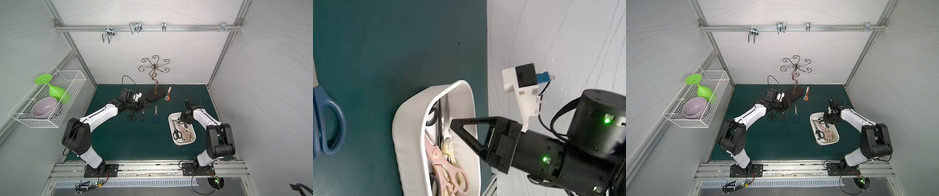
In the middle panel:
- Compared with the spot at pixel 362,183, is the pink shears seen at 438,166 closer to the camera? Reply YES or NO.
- NO
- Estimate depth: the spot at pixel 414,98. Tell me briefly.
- The distance between the lens and the spot at pixel 414,98 is 0.327 m.
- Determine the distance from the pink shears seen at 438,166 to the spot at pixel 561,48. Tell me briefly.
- Straight-line distance, the pink shears seen at 438,166 to the spot at pixel 561,48: 0.434 m.
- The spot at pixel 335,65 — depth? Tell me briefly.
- The z-distance from the camera to the spot at pixel 335,65 is 0.221 m.
